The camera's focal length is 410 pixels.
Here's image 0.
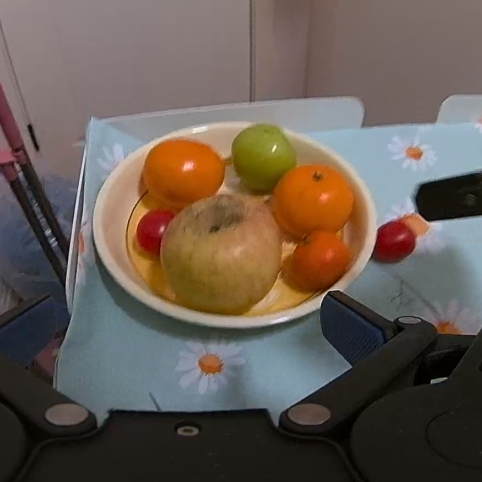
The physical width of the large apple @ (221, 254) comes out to 6.9 centimetres.
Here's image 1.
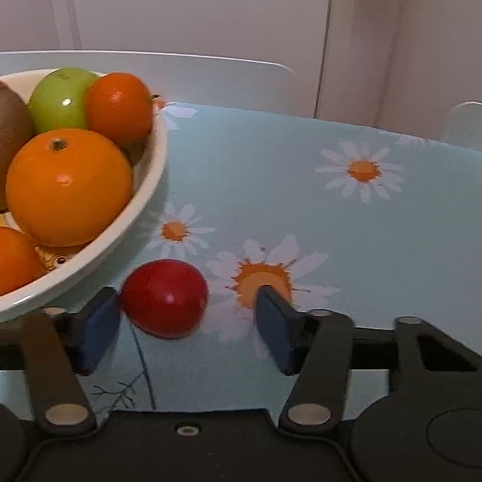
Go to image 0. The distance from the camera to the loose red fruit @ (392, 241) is 26.8 centimetres.
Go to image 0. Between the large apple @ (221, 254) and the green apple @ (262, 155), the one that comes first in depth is the large apple.
